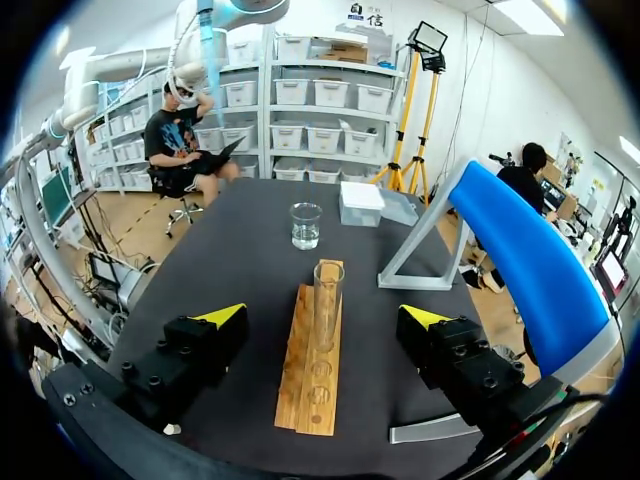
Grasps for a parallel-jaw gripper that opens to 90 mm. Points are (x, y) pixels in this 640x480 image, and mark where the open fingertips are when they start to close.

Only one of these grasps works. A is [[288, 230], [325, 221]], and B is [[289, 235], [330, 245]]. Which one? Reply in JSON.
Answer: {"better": "A", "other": "slips"}

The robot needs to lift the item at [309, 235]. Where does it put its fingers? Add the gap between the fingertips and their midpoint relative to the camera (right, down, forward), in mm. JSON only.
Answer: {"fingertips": [[285, 222], [325, 223]], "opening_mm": 86, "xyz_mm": [-39, -22, 444]}

